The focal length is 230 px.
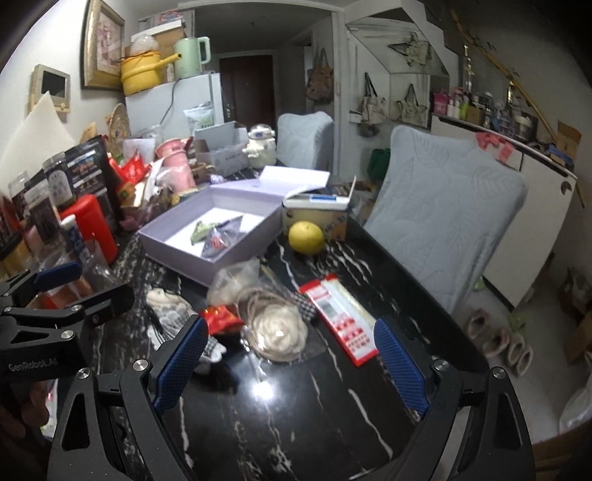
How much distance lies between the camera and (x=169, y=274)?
35.5 centimetres

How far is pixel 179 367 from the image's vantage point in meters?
0.08

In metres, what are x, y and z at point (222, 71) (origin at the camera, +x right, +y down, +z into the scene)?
(-1.124, -2.949, 2.727)

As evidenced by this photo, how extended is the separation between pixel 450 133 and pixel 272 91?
313.6 centimetres

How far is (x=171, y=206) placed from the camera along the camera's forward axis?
55.0cm

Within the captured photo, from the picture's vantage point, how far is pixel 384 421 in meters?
0.17

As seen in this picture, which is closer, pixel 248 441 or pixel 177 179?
pixel 248 441

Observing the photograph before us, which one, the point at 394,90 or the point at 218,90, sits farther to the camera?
the point at 394,90

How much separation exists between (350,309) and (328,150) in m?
0.56

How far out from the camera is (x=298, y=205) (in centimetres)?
38.9

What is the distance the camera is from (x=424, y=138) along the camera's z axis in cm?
51.6

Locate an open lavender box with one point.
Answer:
(178,246)

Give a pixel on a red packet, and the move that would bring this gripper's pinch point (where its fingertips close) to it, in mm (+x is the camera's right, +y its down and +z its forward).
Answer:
(220, 318), offset (-79, 37, 108)

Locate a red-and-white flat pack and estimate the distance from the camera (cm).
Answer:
(344, 318), 26.5 cm

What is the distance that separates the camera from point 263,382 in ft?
0.70

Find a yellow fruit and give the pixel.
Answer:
(306, 237)

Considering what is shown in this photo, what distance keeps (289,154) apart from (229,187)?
18.50 inches

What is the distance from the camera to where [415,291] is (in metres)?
0.30

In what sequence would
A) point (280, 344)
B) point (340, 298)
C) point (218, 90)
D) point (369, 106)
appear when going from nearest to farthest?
1. point (280, 344)
2. point (340, 298)
3. point (218, 90)
4. point (369, 106)

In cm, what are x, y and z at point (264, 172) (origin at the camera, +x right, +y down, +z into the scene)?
(-8.6, -25.9, 70.2)

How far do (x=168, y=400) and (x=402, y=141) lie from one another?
2.391 ft
